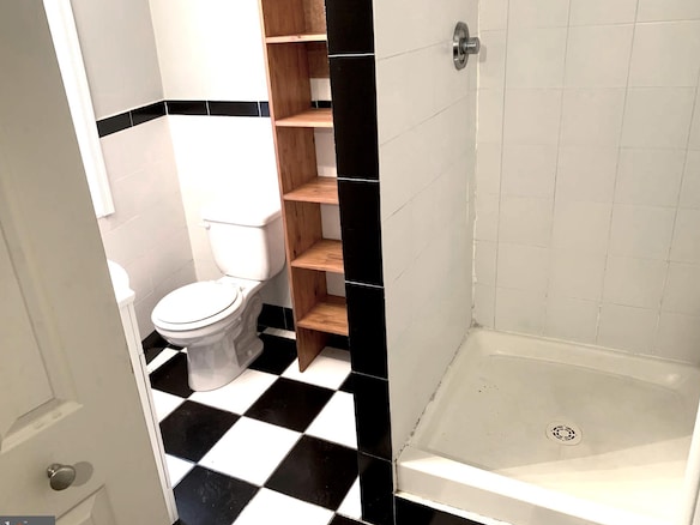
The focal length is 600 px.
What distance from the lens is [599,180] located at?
2099mm

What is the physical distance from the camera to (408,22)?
1513 mm

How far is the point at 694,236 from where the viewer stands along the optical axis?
203 cm

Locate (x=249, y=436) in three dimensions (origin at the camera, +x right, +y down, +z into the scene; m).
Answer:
(-0.38, 0.66, 2.29)

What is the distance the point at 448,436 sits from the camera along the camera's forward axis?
2.01 m

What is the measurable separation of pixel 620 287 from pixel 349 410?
44.2 inches

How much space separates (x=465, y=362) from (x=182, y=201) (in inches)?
61.8

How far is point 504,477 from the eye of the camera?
171 cm

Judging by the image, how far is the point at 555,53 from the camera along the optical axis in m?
2.01

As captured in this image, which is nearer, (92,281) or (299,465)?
(92,281)

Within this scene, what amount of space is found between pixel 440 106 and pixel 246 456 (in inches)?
55.0

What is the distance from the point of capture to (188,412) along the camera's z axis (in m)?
2.45

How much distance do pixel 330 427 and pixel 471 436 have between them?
0.57 meters

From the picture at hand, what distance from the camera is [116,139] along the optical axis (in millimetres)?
2528

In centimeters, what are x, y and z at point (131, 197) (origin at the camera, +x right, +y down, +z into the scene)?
(-96, -29, 265)

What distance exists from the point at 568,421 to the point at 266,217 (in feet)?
4.54

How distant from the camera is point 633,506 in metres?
1.71

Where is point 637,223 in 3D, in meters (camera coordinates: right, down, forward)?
(0.99, -0.13, 2.10)

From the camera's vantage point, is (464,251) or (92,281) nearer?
(92,281)

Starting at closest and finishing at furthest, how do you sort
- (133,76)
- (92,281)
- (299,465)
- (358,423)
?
(92,281) < (358,423) < (299,465) < (133,76)

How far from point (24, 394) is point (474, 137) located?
1738 millimetres

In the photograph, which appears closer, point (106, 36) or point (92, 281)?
point (92, 281)

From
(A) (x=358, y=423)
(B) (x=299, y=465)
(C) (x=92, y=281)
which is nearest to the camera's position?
(C) (x=92, y=281)
